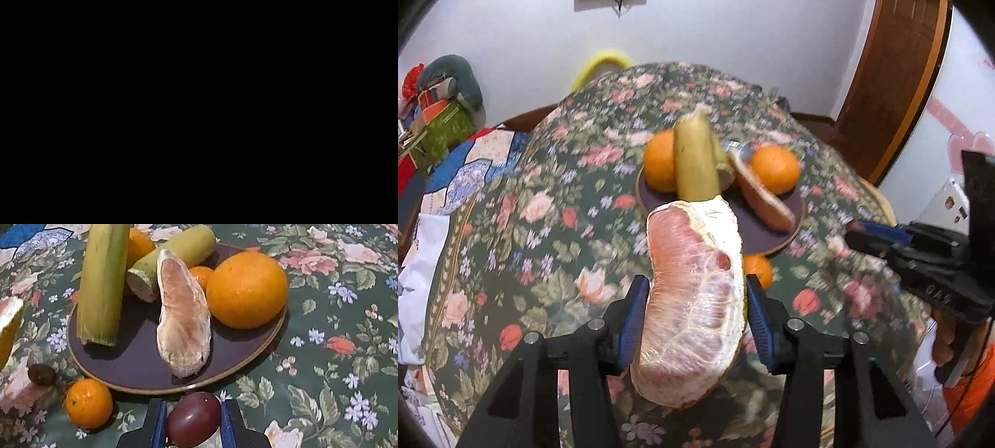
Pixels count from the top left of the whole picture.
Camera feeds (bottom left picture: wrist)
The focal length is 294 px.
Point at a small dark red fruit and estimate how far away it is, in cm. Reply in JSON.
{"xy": [193, 420], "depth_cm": 11.2}
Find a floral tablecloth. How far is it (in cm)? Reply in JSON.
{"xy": [364, 318], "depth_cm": 22.1}
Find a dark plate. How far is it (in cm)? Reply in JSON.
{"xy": [147, 370], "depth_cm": 21.5}
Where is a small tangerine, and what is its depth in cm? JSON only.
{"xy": [88, 403], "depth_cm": 17.7}
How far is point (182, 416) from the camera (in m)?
0.11
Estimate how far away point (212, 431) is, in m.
0.12
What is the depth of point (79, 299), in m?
0.22
